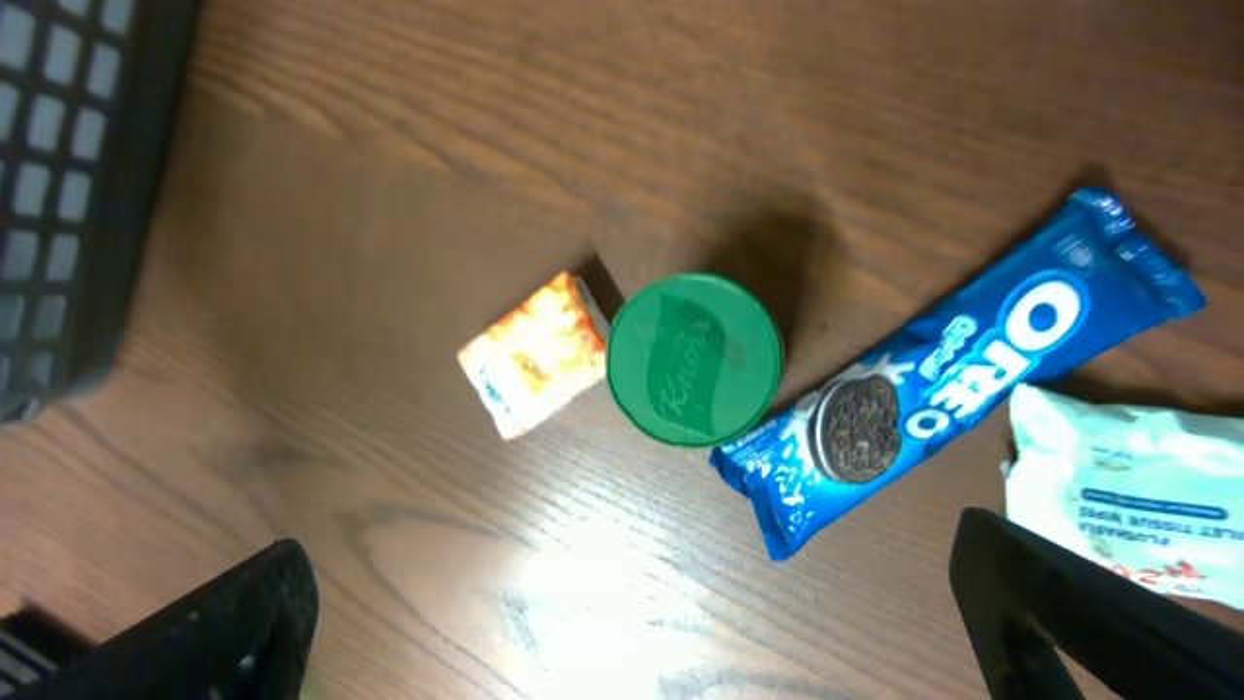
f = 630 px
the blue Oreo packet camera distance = 247 mm
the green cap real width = 65 mm
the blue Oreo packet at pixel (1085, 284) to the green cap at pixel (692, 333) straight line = 159 mm
